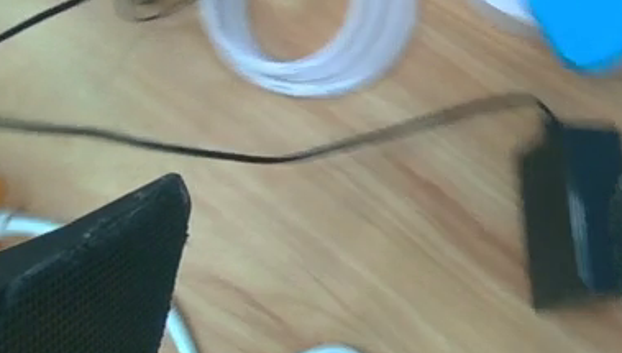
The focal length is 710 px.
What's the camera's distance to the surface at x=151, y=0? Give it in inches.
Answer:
14.8 in
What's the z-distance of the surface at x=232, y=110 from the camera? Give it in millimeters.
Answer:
361 mm
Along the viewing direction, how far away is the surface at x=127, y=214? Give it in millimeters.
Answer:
129 mm
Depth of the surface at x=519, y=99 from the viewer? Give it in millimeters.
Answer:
329 mm
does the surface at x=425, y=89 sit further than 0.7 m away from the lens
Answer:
No
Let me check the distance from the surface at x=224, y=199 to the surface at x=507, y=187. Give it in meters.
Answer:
0.137 m
